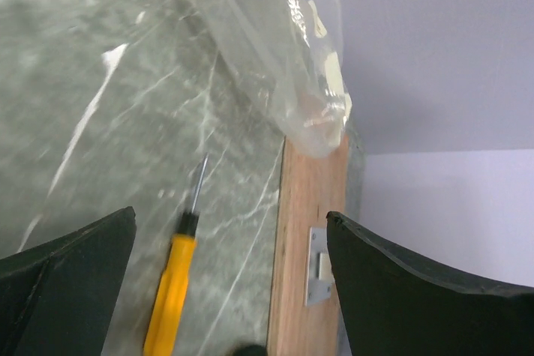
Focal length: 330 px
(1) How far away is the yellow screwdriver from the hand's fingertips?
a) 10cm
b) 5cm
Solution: a)
